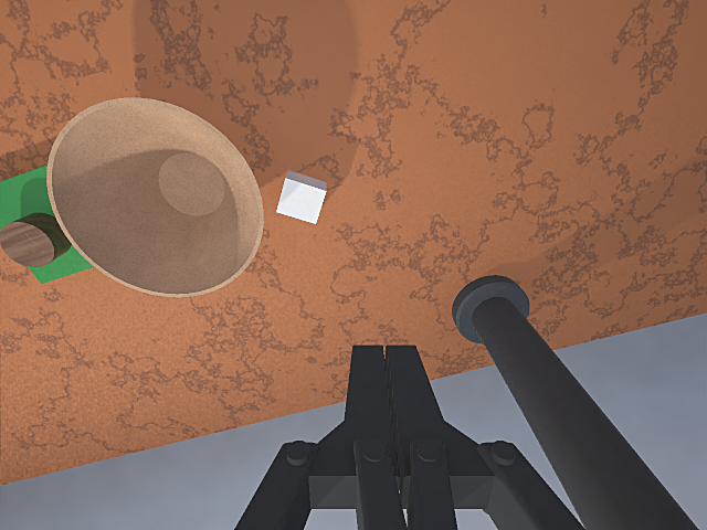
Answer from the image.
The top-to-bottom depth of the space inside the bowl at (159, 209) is 78 mm.
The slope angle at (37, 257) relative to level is 0 deg.
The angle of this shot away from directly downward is 27 deg.
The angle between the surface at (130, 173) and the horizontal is 55 deg.
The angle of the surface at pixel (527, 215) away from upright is 90 deg.
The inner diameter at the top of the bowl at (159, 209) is 159 mm.
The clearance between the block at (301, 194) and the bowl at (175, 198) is 27 mm.
